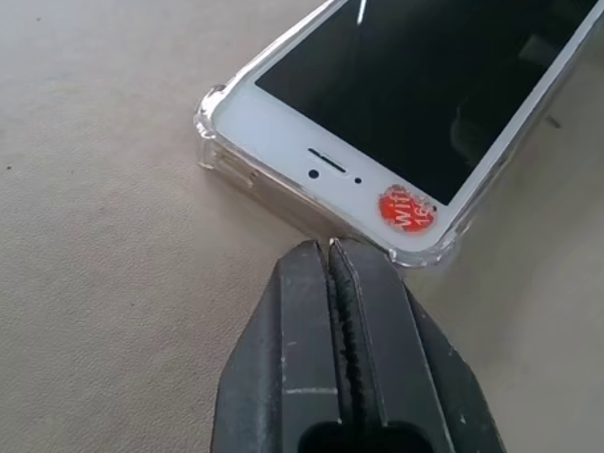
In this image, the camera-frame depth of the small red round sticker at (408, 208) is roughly 108 mm.
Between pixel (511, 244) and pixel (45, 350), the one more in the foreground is pixel (45, 350).
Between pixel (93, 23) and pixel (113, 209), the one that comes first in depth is pixel (113, 209).
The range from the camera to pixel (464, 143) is 116 mm.
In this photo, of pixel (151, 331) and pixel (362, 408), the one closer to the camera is pixel (362, 408).
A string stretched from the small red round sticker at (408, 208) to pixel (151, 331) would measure 56 mm.
